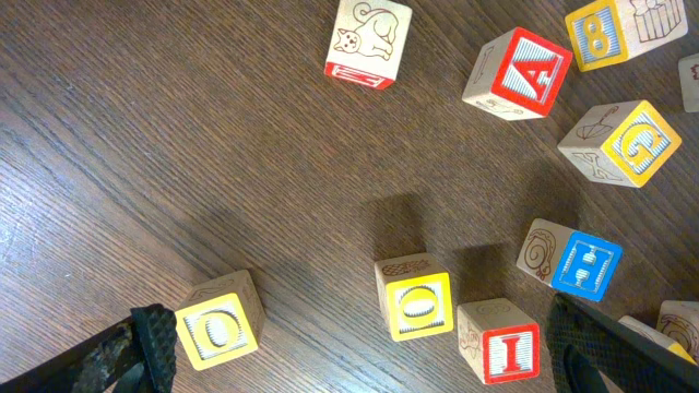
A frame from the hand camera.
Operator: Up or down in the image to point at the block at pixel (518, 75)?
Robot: up
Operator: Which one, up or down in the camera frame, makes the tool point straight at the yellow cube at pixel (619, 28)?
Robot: up
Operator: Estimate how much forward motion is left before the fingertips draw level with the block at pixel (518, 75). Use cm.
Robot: approximately 9.5 centimetres
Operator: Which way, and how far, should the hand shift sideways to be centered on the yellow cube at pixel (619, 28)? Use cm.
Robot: 12.5 centimetres to the right
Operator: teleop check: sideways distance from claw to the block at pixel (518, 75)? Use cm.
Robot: 7.6 centimetres to the right
